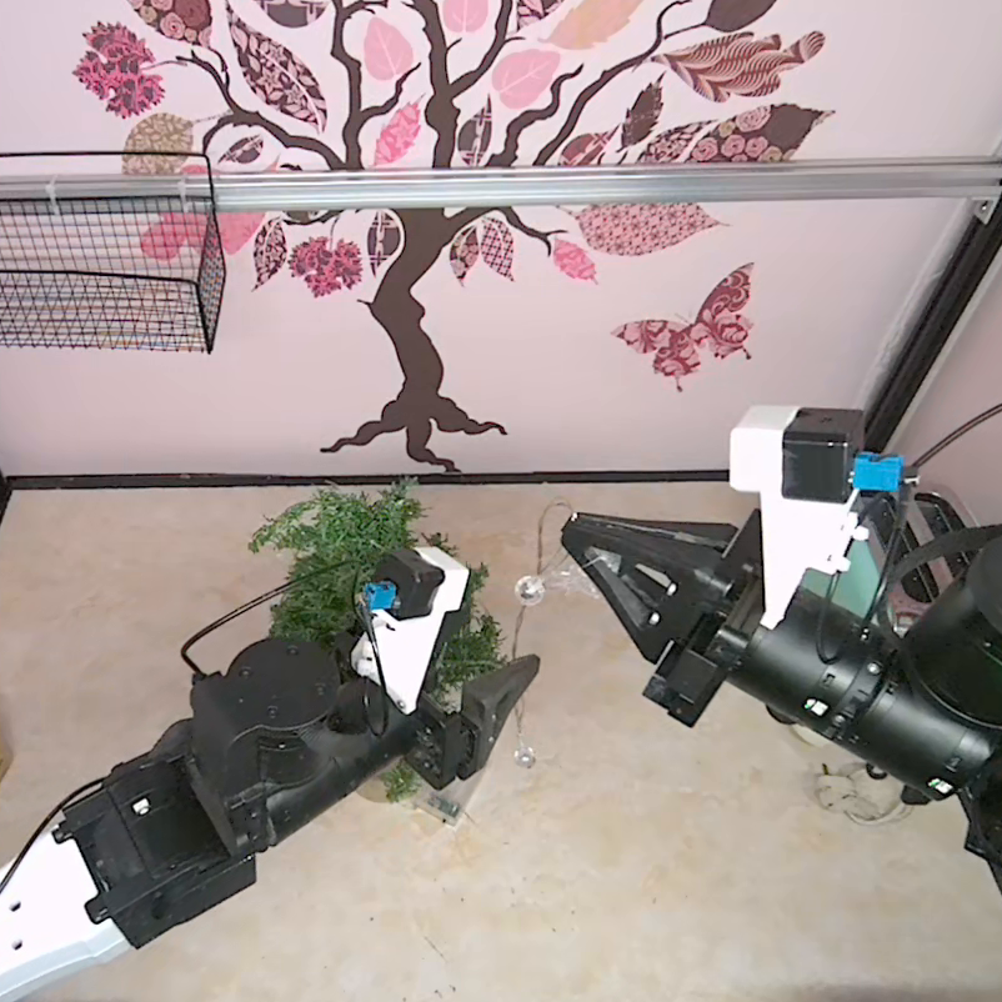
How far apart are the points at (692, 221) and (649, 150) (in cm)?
10.6
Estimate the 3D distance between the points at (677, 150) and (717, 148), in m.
0.042
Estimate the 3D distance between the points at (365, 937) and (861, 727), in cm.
58.8
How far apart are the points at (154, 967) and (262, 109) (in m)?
0.834
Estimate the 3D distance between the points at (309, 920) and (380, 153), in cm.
77.4
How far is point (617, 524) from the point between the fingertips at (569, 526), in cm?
2.6
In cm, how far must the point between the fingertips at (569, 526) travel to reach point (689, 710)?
10.9
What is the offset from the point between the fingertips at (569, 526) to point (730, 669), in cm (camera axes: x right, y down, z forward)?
5.5, 6.5, -7.2
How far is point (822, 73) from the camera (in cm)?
88.9
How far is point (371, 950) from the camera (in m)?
0.854
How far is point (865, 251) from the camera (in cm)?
105.6
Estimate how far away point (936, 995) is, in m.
0.830
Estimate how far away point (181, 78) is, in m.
0.875
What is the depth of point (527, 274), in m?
1.067
